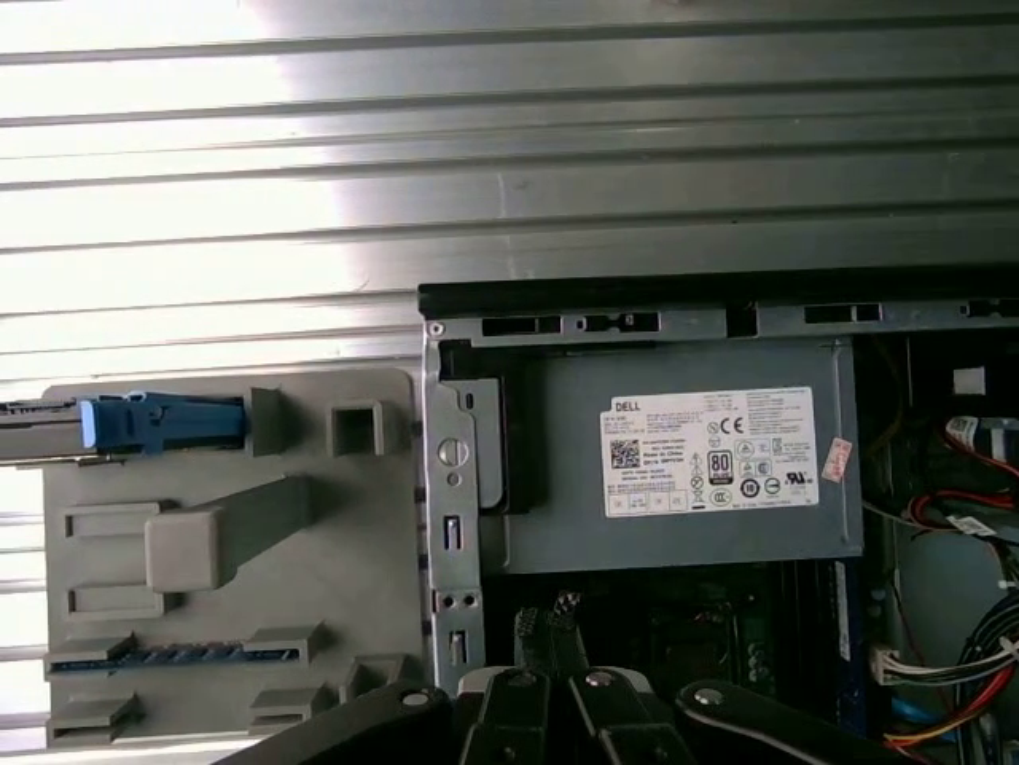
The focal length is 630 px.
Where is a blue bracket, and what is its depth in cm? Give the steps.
Position in the image: (150, 423)
Edge pixels: (161, 394), (161, 453)
Span in pixels = 453 - 394 = 59 px
Real span ~ 2.4 cm
Depth = focal length * real span / span in pixels = 630 * 2.4 / 59 = 25.6 cm
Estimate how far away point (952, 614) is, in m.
0.370
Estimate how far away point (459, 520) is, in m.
0.208
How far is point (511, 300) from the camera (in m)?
0.211
